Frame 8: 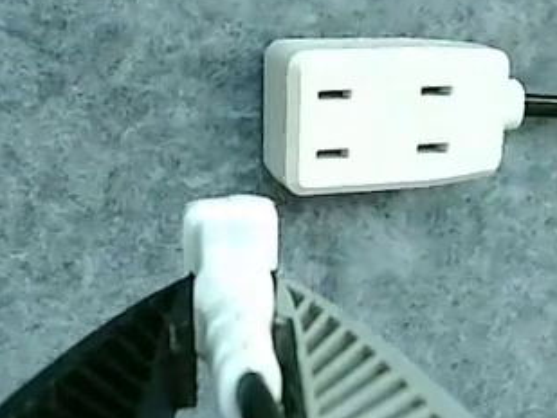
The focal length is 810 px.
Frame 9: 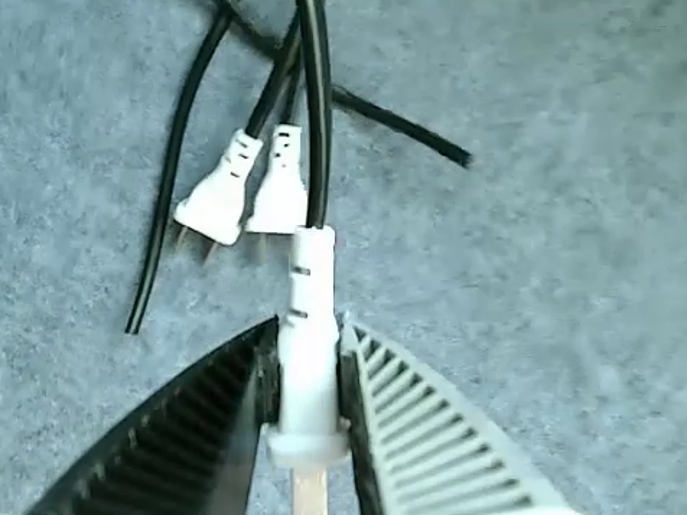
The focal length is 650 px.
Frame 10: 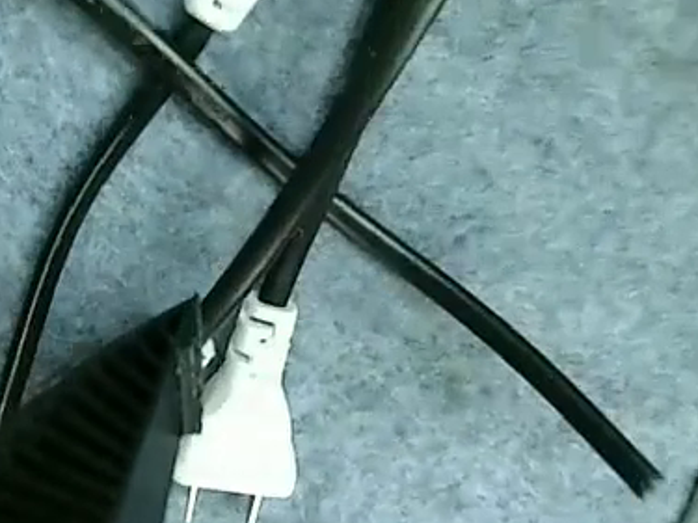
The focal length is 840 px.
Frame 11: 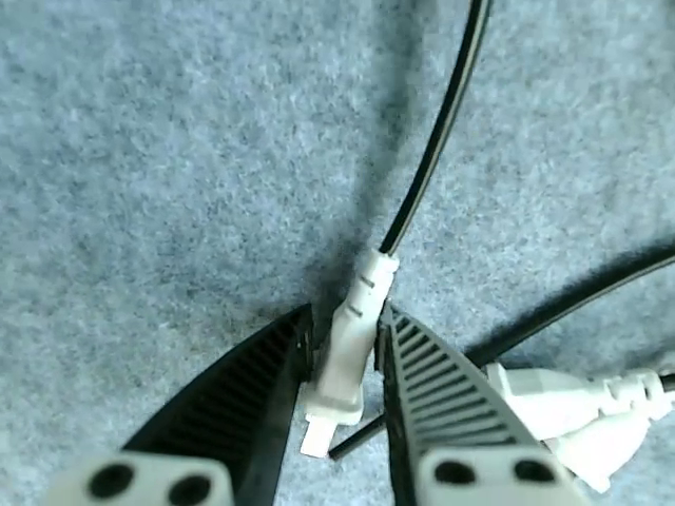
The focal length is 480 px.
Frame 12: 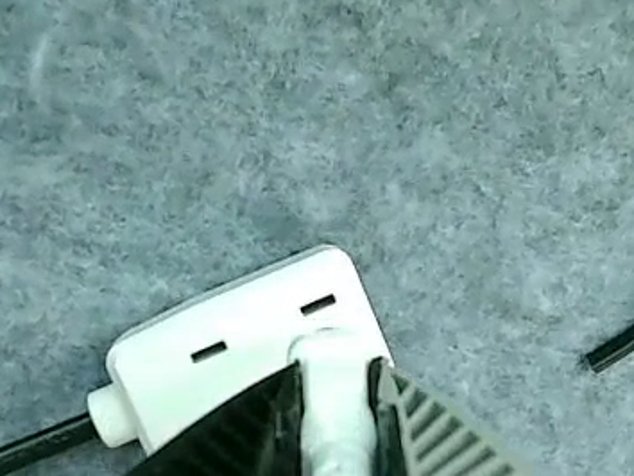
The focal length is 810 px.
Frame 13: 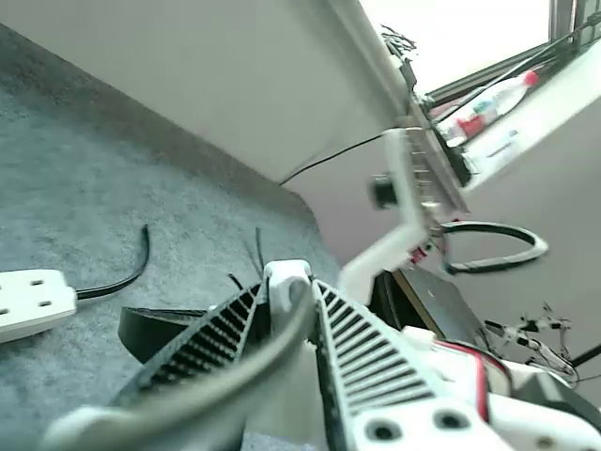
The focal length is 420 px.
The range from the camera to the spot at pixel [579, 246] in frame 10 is 0.15m.
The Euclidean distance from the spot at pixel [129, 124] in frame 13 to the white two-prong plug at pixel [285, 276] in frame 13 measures 0.35m.
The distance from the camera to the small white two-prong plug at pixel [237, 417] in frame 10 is 0.15m.
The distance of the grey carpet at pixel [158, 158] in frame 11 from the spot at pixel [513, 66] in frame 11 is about 0.08m.
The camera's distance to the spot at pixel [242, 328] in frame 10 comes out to 0.15m.
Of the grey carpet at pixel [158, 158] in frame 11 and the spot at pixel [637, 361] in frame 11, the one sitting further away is the spot at pixel [637, 361] in frame 11.
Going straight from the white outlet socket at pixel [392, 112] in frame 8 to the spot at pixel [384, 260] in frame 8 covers 0.04m.
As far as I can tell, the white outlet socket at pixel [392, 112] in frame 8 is 0.17m from the camera.
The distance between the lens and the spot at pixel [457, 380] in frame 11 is 0.10m.
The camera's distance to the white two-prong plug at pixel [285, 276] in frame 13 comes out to 0.12m.
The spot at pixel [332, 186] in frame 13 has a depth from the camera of 0.87m.
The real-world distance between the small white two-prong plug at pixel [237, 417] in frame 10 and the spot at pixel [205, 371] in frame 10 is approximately 0.01m.
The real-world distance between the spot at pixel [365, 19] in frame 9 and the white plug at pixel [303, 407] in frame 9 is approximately 0.15m.
